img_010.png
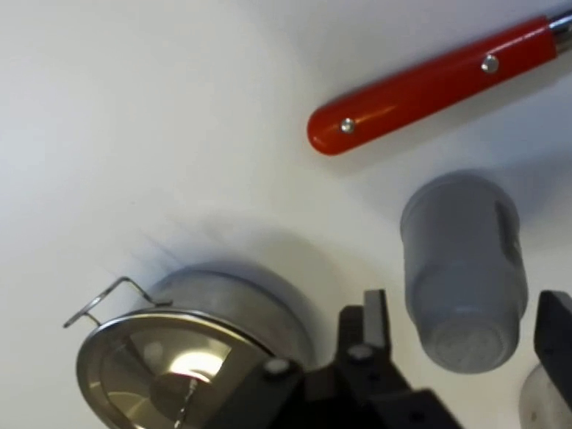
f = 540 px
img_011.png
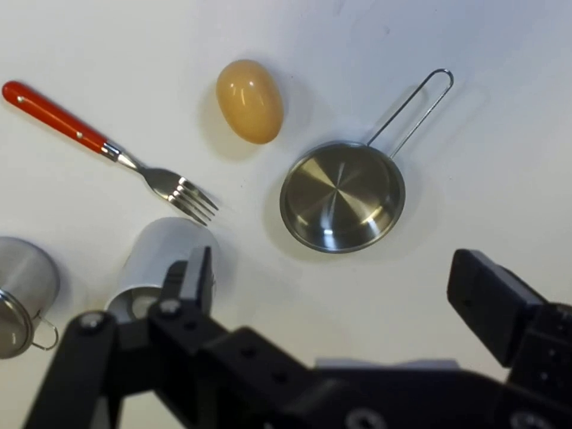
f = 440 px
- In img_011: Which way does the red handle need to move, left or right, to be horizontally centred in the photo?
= right
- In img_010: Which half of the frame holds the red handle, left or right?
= right
